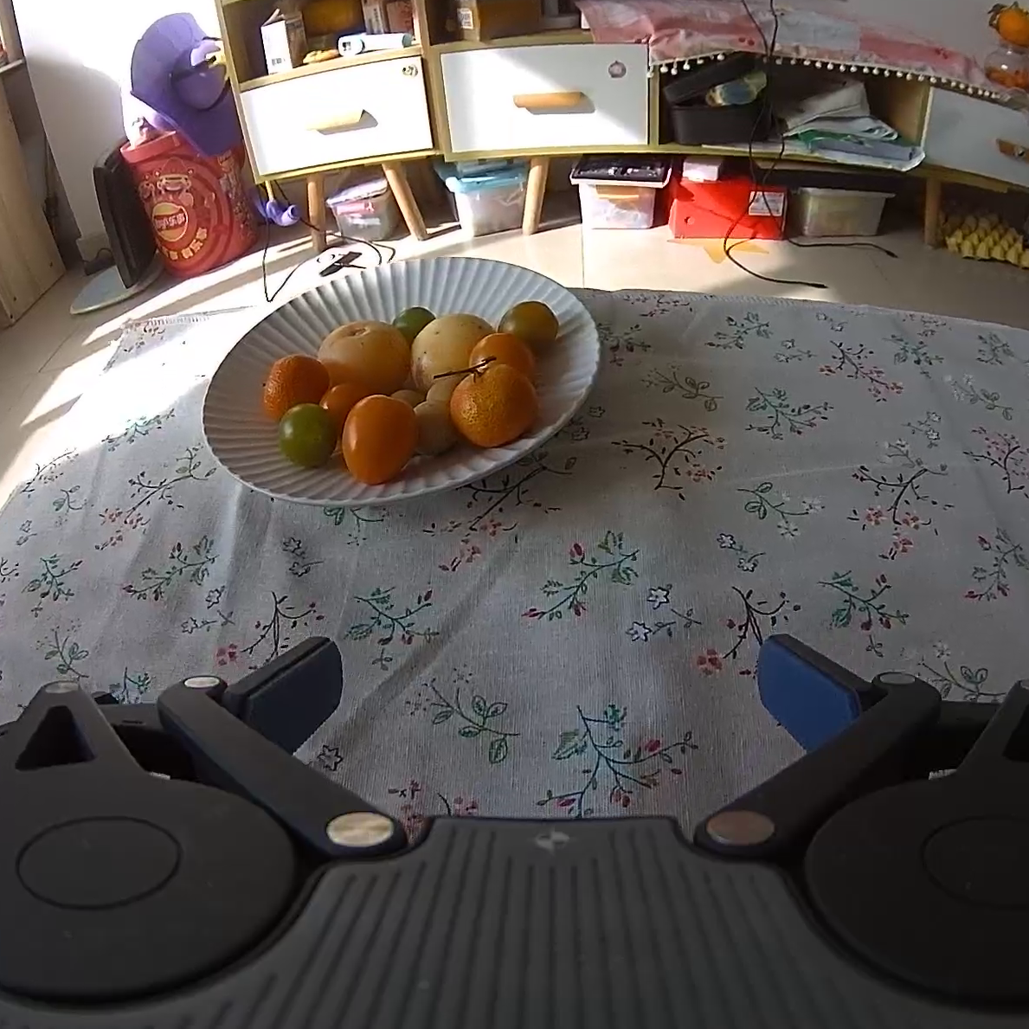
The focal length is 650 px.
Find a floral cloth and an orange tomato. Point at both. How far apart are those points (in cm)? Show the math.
Floral cloth: at (936, 499), depth ≈ 28.1 cm
Orange tomato: at (383, 429), depth ≈ 25.8 cm
Offset in the image plane ≈ 26.3 cm
Depth offset = 28.1 - 25.8 = 2.3 cm
Distance = √(offset in the image plane² + depth offset²) = √(26.3² + 2.3²) = 26.4 cm
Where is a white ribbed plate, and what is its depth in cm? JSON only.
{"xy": [451, 285], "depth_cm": 37.9}
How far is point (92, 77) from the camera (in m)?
1.053
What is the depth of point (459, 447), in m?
0.291
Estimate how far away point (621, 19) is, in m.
0.879
